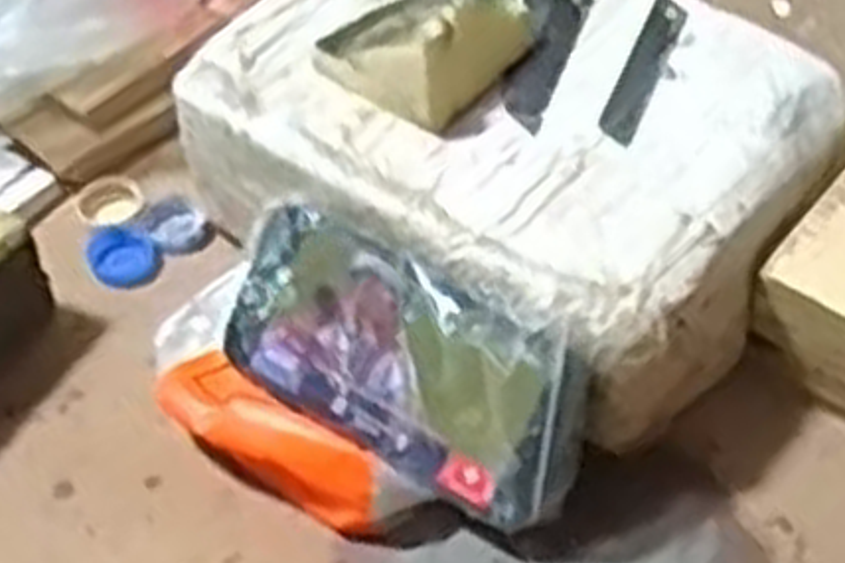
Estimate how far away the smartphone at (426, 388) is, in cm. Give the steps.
Edge pixels: (239, 282), (578, 471)
True size across the line of sight ≈ 16.7 cm
Size in pixels = √((578 - 239)² + (471 - 282)²) = 388 px
Focal length ≈ 1510 px
Distance from the camera = focal length · true size / size in pixels = 1510 · 16.7 / 388 = 65.0 cm
